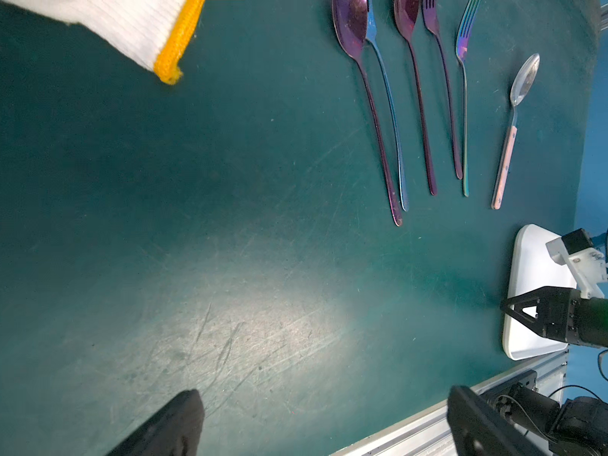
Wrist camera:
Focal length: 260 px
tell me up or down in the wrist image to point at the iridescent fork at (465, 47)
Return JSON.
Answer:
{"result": "up"}
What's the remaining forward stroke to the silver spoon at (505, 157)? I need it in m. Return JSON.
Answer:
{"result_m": 0.327}
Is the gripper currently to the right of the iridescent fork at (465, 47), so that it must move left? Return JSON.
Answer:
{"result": false}
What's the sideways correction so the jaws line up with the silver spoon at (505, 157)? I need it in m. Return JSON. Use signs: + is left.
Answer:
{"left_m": -0.266}
